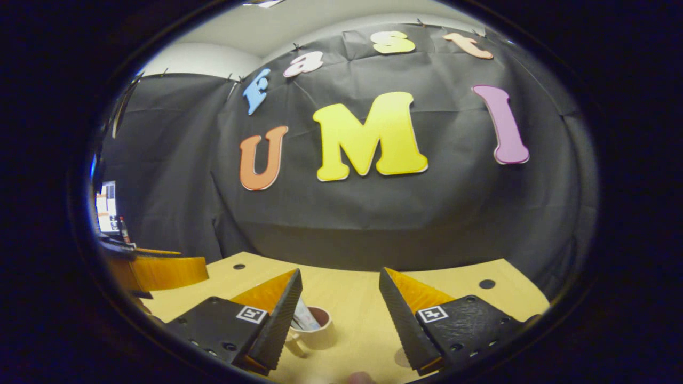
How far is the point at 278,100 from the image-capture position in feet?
2.112

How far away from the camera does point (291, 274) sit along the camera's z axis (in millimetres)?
132

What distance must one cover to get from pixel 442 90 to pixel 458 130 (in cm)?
17.7

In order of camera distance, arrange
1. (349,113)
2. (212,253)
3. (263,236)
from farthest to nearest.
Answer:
(212,253) > (263,236) > (349,113)

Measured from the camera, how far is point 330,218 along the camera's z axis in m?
0.506

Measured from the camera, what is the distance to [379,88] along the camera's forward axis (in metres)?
0.470

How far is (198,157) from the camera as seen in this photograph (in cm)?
75.3

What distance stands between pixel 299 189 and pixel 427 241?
436 millimetres

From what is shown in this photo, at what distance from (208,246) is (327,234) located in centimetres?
86.7

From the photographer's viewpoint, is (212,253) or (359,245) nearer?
(359,245)

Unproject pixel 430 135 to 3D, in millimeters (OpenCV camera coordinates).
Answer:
(247, -194, 408)

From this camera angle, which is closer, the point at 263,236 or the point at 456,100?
the point at 456,100

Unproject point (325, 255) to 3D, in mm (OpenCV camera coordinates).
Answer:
(-54, 212, 514)

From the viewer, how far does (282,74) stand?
0.640m

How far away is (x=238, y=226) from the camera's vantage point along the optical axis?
74.3 centimetres

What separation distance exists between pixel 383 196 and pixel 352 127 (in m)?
0.262

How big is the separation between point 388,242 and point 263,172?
566 millimetres

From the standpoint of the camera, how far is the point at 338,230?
49.1 centimetres

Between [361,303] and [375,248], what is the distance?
7.27 inches

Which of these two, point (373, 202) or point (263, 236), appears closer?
point (373, 202)

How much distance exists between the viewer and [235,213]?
73.3 centimetres

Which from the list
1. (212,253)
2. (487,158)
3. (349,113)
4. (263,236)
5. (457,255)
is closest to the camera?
(487,158)

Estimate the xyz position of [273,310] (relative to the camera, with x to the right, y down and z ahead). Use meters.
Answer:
(-0.040, 0.075, 0.073)
